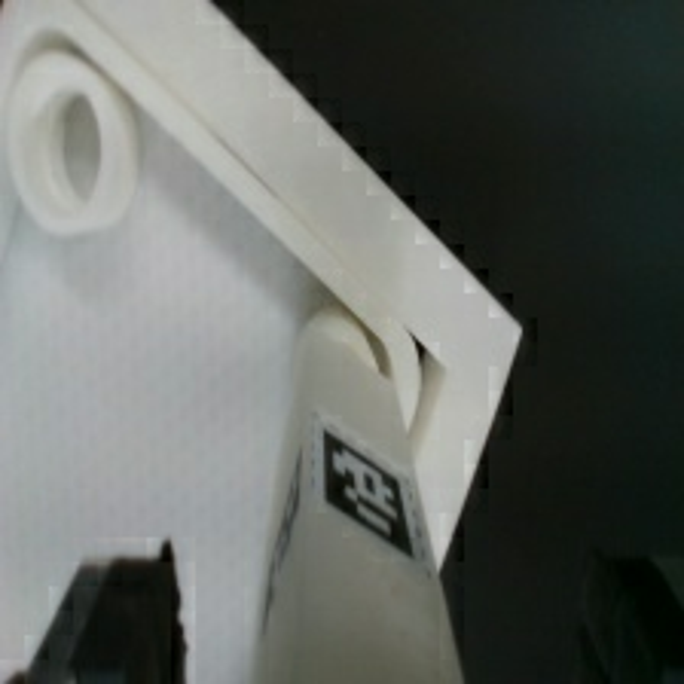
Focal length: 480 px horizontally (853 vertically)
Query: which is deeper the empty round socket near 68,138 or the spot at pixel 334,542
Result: the empty round socket near 68,138
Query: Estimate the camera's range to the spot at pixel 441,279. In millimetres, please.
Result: 167 millimetres
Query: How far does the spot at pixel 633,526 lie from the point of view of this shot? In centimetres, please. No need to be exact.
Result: 21 centimetres
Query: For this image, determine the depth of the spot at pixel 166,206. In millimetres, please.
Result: 182 millimetres
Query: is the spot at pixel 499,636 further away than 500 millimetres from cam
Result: no
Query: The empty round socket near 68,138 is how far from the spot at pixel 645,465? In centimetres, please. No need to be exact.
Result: 24 centimetres
